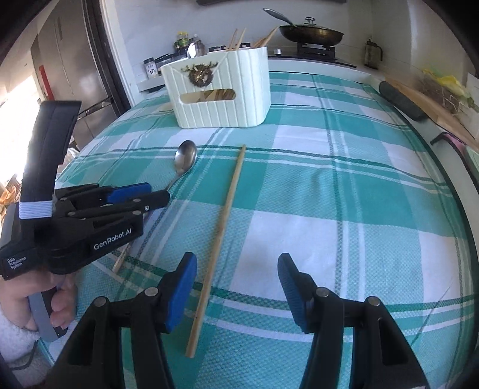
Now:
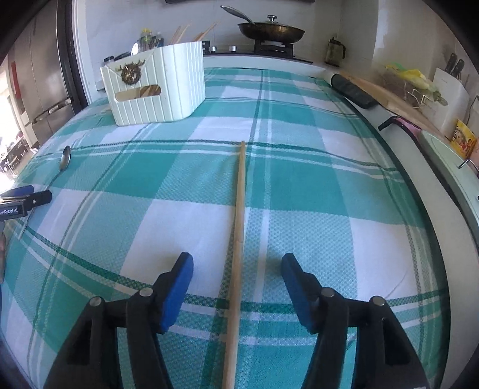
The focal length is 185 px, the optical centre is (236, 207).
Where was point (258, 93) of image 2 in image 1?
[318, 101]
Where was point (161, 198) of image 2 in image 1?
[263, 210]
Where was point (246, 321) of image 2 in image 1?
hidden
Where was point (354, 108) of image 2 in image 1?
[405, 119]
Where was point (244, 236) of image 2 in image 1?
[347, 248]
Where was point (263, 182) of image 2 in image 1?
[353, 197]
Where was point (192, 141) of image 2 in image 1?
[276, 151]
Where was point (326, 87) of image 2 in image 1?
[375, 95]
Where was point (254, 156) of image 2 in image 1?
[340, 171]
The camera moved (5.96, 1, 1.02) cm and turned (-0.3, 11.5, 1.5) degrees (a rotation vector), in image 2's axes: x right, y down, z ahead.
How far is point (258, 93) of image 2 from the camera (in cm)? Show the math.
Match in image 1: (318, 101)
Lens distortion: too large to triangulate
Depth by eye ≈ 34.1 cm
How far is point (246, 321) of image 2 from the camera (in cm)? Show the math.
Match in image 1: hidden, so can't triangulate
Depth by eye ≈ 9.8 cm
